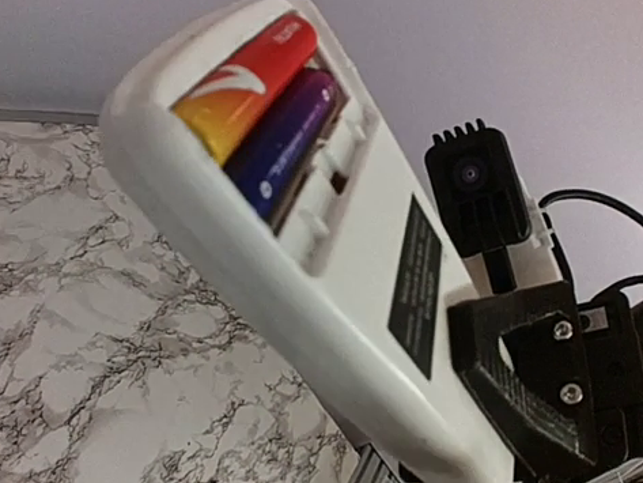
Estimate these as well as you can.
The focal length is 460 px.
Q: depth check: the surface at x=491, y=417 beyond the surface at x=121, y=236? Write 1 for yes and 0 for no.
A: 0
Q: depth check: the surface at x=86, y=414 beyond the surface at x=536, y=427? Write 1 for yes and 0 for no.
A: 1
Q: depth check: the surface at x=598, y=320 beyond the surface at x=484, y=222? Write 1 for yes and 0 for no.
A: 0
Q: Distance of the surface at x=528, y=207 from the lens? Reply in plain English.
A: It's roughly 18.0cm from the lens.
